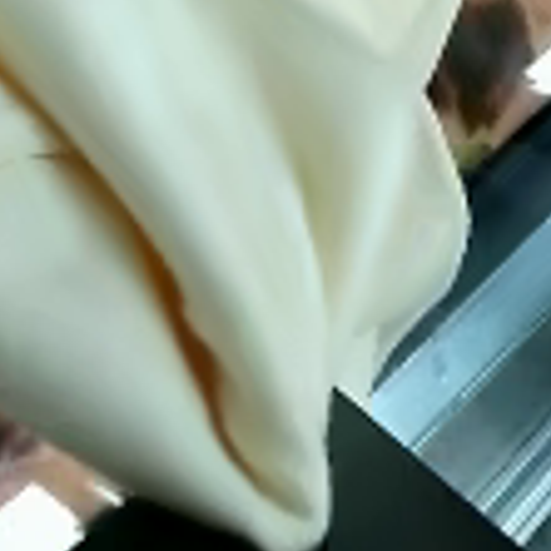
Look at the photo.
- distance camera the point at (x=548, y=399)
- ~530 mm
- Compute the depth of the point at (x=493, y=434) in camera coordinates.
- ~507 mm
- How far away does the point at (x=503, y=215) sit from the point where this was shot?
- ~490 mm
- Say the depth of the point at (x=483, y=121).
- ~472 mm
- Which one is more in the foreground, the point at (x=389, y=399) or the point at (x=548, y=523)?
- the point at (x=389, y=399)
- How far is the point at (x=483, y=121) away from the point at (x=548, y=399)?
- ~135 mm
